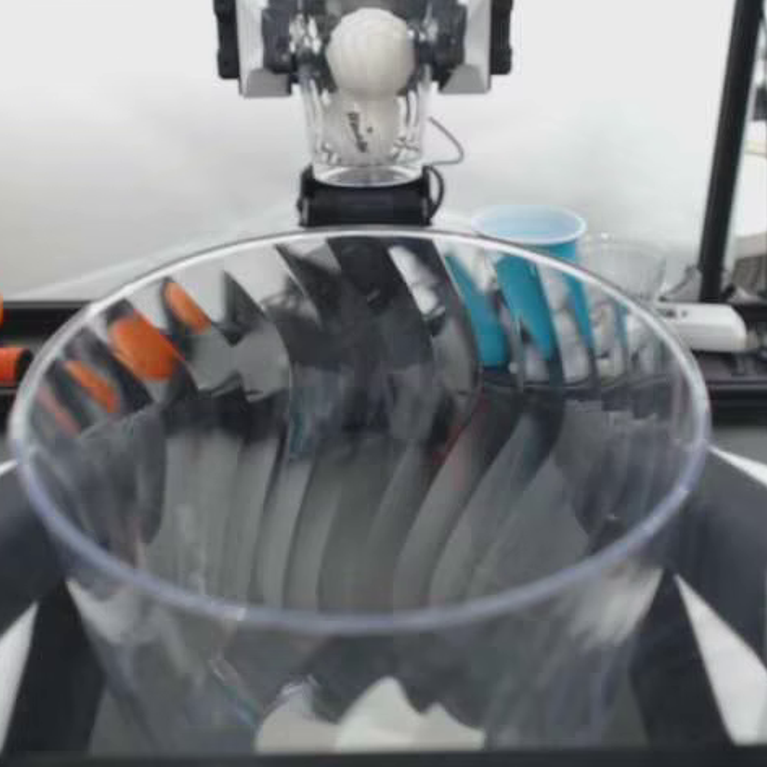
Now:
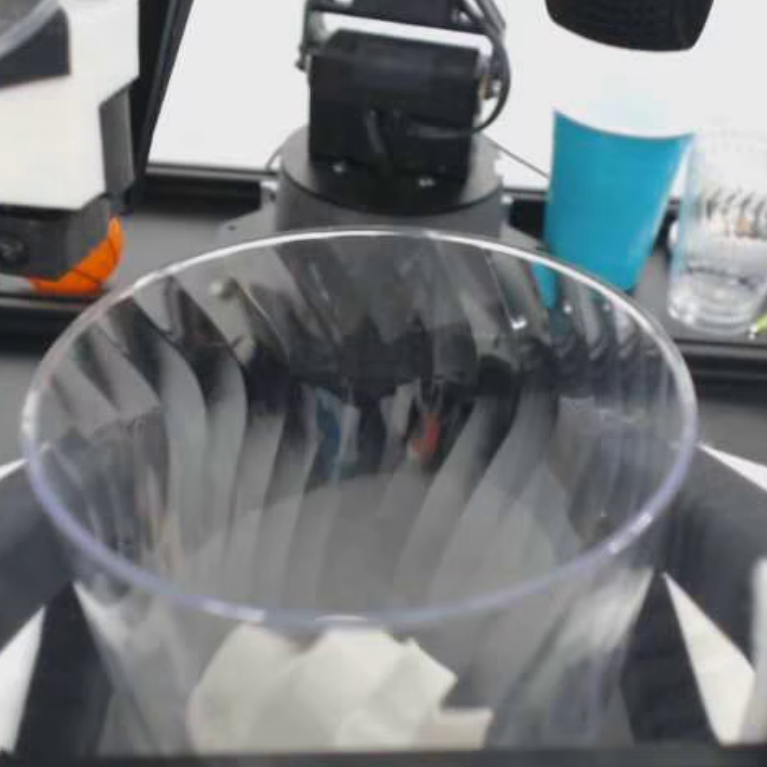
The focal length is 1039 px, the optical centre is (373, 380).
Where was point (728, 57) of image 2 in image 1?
[609, 196]
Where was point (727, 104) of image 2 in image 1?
[613, 230]
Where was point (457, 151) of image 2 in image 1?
hidden
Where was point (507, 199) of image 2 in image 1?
hidden
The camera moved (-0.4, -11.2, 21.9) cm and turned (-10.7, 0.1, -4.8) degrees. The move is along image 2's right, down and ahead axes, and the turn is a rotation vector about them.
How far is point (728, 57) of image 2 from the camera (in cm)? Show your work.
Same point in image 1: (609, 196)
Lens distortion: small
Without the rotation = (609, 196) rotated by (10.7, -0.1, 4.8) degrees = (643, 9)
Shift in x = 643 - 728 = -85 px
Pixels from centre = 643 - 373 = 270 px
Depth = (focal length * move right - pixels from centre * move ahead) / shift = (1039 * (-0.4) - 270 * 21.9) / (-85) = (-415.6 - 5913) / (-85) = -6328.6 / (-85) = 74.5 cm
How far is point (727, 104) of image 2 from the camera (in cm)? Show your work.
Same point in image 1: (613, 230)
Lens distortion: small
Without the rotation = (613, 230) rotated by (10.7, -0.1, 4.8) degrees = (642, 46)
Shift in x = 642 - 727 = -85 px
Pixels from centre = 642 - 373 = 269 px
Depth = (focal length * move right - pixels from centre * move ahead) / shift = (1039 * (-0.4) - 269 * 21.9) / (-85) = (-415.6 - 5891.1) / (-85) = -6306.7 / (-85) = 74.2 cm
